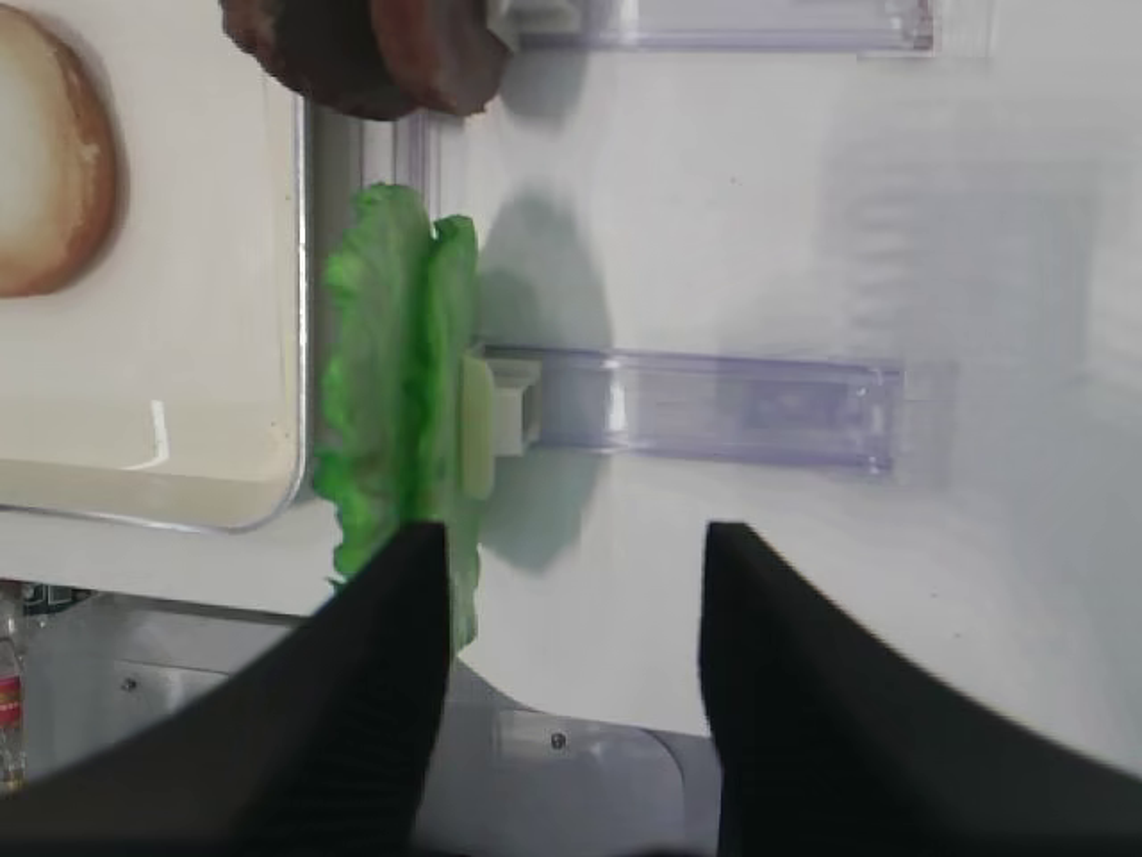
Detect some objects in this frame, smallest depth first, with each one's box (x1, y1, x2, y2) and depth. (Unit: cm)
1. green lettuce leaf: [314, 186, 480, 650], 19.2 cm
2. clear plastic rail: [487, 348, 903, 473], 27.8 cm
3. bread bun: [0, 4, 116, 298], 28.3 cm
4. white tray: [0, 0, 309, 528], 30.8 cm
5. plastic bottle: [0, 584, 27, 795], 62.8 cm

